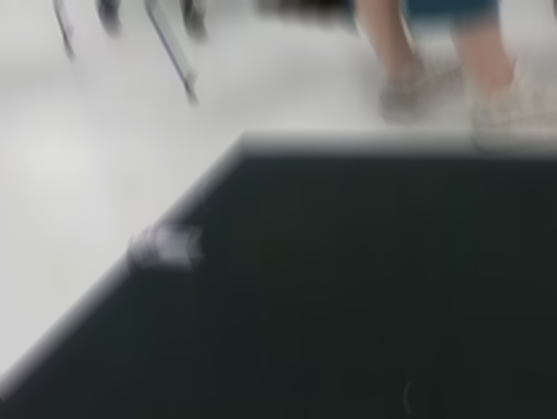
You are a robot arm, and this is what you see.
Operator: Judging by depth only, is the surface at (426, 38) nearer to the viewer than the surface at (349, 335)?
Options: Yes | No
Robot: No
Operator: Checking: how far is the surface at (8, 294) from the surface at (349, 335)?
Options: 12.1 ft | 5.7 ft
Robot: 5.7 ft
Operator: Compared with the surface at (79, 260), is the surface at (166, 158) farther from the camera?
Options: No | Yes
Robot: Yes
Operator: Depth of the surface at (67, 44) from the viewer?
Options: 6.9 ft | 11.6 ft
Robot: 11.6 ft
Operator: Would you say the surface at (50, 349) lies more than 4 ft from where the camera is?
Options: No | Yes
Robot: No
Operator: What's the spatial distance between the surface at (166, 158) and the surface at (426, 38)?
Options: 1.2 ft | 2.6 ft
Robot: 2.6 ft
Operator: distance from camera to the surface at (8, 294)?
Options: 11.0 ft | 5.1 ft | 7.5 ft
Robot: 7.5 ft
